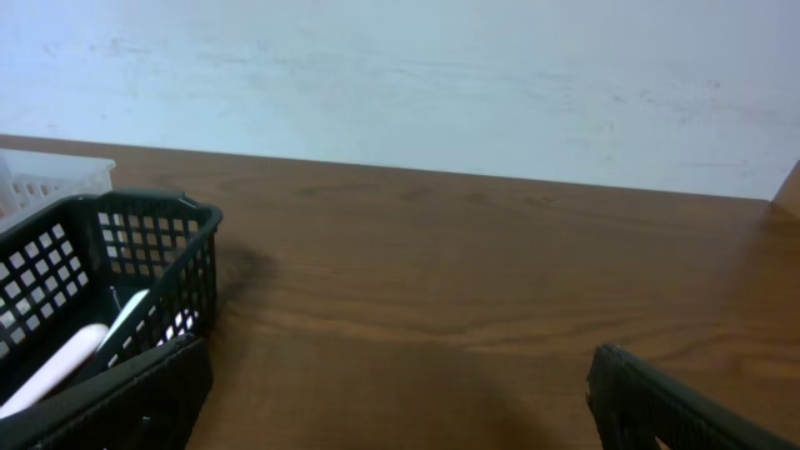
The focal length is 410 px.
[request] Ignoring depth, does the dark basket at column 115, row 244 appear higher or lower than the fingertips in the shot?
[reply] Higher
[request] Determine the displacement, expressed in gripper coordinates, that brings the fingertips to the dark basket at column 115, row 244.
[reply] Left: 23.0 cm, then down: 8.0 cm, then forward: 21.7 cm
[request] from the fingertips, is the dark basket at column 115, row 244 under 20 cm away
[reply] No
